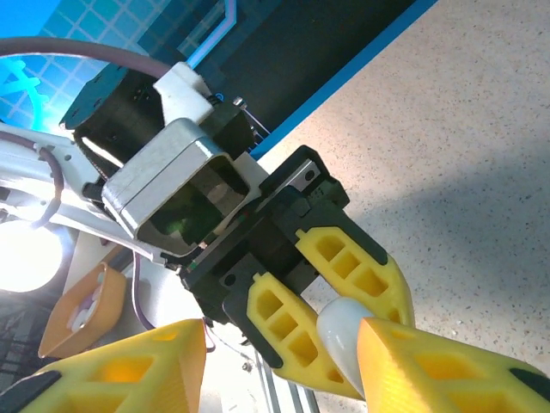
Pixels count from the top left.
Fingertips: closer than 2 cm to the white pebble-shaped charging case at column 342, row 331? No
